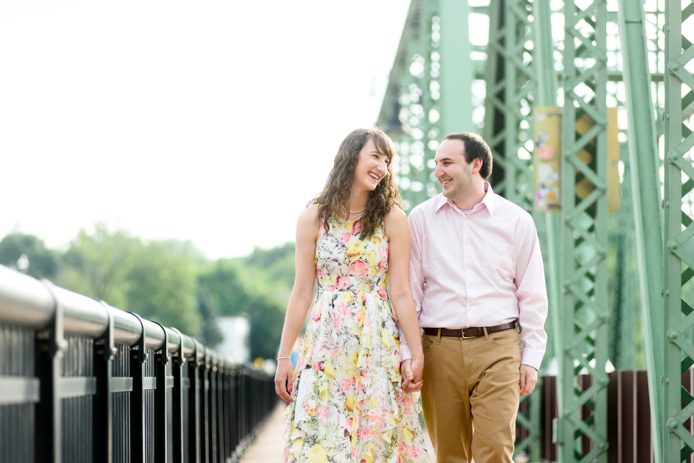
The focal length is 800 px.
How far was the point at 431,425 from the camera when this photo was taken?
4.00 metres

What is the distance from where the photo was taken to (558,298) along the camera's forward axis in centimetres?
687

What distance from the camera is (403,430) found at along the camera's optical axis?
3684mm

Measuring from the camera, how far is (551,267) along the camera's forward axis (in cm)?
714

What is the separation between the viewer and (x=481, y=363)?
380 centimetres

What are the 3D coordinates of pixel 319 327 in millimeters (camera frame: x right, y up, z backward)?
(-126, -443, -3691)

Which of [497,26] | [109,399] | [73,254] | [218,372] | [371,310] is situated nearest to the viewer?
[109,399]

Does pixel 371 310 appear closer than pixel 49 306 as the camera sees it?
No

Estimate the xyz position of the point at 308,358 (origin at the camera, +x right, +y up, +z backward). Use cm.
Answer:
(-18, -59, -369)

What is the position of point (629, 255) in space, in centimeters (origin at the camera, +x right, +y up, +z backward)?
(934, -79, -2645)

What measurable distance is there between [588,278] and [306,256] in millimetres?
3553

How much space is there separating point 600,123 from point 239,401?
17.4 feet

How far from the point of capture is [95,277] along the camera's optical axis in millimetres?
69812

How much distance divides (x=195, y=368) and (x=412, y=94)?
43.7 ft

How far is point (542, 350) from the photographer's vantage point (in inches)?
153

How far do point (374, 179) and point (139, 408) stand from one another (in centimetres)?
151

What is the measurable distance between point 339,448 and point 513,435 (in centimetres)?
87

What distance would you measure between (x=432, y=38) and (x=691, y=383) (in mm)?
10422

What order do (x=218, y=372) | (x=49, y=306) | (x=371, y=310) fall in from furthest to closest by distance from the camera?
(x=218, y=372) → (x=371, y=310) → (x=49, y=306)

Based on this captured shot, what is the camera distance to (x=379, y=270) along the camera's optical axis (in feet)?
12.4

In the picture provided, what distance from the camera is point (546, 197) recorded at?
21.0 ft

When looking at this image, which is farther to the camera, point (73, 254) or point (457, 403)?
point (73, 254)

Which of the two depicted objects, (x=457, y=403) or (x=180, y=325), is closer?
(x=457, y=403)
